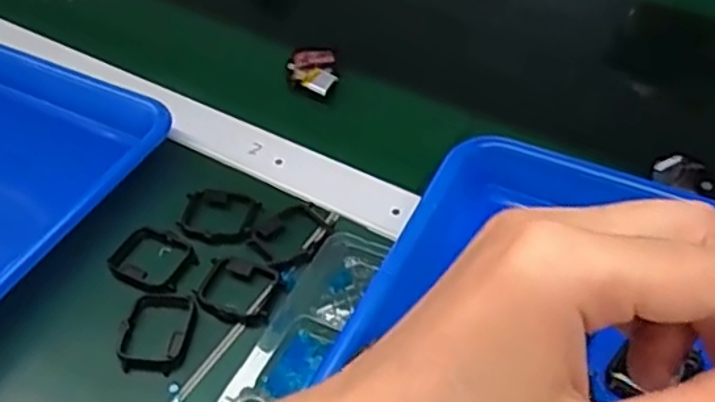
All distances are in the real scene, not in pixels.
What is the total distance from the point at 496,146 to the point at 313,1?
1089mm

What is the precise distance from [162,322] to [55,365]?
0.251 feet

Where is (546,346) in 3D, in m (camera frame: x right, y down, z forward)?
(0.041, 0.031, 0.163)

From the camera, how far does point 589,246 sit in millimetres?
164

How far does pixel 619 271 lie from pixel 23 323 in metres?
0.384

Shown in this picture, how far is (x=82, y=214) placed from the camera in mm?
463

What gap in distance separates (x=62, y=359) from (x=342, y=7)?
1.166 meters

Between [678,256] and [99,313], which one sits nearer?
[678,256]

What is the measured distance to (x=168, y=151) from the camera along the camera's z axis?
1.624 feet

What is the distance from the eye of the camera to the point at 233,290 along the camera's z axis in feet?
1.418

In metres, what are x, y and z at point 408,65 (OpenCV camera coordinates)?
(0.077, -0.207, 1.144)

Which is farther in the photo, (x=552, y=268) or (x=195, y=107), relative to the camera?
(x=195, y=107)

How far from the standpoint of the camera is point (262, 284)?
1.424 feet

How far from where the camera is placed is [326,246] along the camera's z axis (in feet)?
1.423

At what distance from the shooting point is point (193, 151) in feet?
1.628

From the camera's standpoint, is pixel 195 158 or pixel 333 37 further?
pixel 333 37

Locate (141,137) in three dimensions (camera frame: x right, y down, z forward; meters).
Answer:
(-0.142, -0.042, 0.494)

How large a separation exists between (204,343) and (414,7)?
0.826m

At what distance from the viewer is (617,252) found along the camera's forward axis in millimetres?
163

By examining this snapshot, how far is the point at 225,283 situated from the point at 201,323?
0.030 m

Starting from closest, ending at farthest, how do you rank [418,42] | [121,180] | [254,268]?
[254,268] < [121,180] < [418,42]

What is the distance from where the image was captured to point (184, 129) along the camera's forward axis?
0.499 m

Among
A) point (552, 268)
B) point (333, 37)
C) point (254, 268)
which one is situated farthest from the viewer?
point (333, 37)
